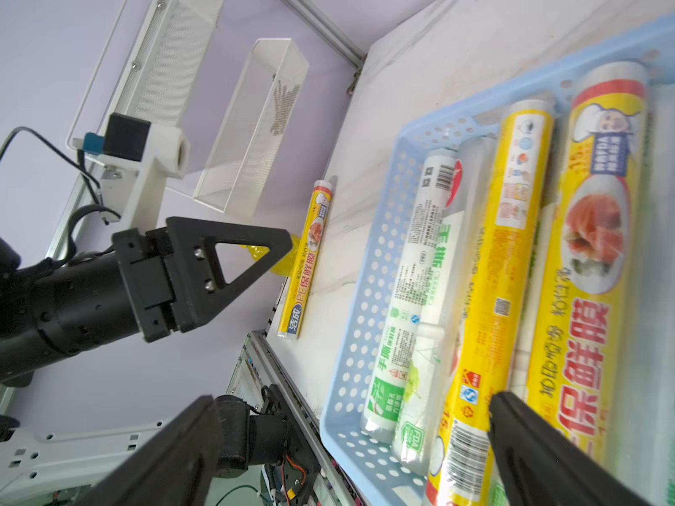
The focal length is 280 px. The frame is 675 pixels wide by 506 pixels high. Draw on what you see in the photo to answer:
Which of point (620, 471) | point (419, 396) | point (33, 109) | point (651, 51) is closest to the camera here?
point (620, 471)

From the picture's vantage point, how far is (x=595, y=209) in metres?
0.161

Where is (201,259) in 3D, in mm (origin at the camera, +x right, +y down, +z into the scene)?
(-93, 4, 203)

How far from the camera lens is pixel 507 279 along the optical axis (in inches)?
7.96

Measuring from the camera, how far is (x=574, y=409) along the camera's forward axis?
0.478 feet

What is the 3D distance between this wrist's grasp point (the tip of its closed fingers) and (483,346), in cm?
14.4

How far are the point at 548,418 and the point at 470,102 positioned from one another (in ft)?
0.810

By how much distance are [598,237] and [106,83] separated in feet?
2.327

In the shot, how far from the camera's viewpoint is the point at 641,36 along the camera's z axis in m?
0.165

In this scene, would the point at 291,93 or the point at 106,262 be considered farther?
the point at 291,93

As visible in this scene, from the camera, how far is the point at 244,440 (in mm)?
426

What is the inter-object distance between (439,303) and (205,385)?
66.1cm

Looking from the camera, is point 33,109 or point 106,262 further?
point 33,109

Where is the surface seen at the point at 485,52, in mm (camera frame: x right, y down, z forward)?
(205, -258, 375)

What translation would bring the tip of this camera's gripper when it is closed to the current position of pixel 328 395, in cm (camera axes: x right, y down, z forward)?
(-1.4, 9.3, 21.1)

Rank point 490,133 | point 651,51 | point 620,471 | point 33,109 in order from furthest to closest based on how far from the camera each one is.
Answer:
point 33,109 → point 490,133 → point 651,51 → point 620,471

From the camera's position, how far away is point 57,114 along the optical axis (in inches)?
19.61

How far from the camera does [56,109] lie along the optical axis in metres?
0.497

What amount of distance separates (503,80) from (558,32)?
0.063m

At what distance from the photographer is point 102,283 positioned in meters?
0.202

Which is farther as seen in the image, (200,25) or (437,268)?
(200,25)

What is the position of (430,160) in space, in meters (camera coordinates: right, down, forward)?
(0.112, -0.104, 0.333)

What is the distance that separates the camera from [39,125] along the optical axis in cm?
49.4

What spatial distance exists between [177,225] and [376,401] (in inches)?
9.42

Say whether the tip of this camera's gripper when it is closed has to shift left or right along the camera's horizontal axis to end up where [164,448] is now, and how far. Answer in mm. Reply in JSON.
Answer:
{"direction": "left", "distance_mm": 48}

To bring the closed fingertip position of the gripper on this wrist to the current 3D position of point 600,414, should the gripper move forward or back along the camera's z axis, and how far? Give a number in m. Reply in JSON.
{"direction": "forward", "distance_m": 0.048}

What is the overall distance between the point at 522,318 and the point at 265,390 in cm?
48.1
